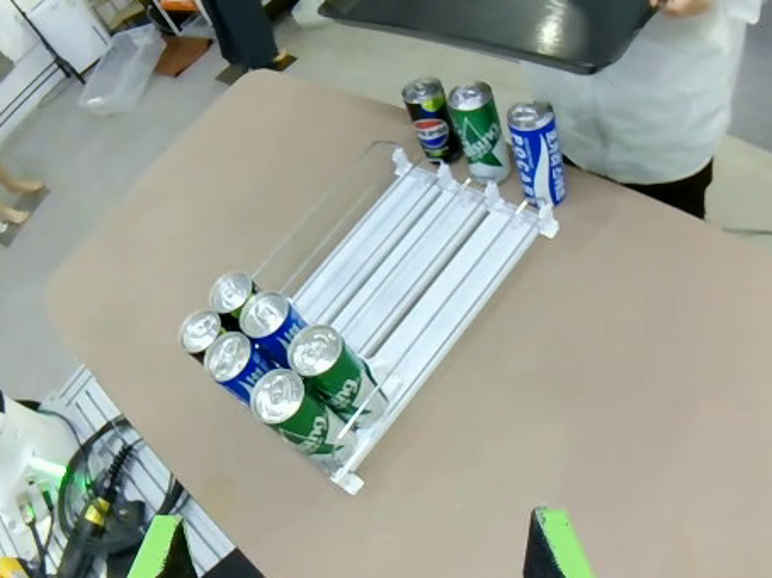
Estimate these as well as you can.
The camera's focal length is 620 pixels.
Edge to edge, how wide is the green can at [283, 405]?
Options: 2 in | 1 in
2 in
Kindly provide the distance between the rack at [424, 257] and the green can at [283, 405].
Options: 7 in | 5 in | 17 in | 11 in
11 in
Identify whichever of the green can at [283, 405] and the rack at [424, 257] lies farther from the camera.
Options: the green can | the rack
the rack
